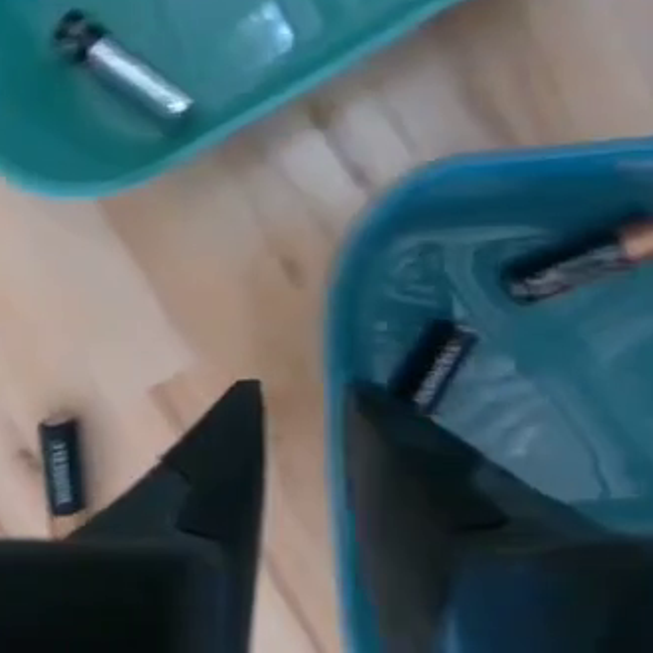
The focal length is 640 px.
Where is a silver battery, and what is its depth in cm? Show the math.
Location: (122, 60)
Endpoints: (60, 23), (183, 117)
Size in pixels = √((183 − 60)² + (117 − 23)²) = 155 px
Physical size ≈ 5.2 cm
Distance from the camera = focal length × physical size / size in pixels = 640 × 5.2 / 155 = 21.5 cm
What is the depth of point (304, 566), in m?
0.229
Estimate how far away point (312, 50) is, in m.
0.208
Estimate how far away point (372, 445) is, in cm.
8.2
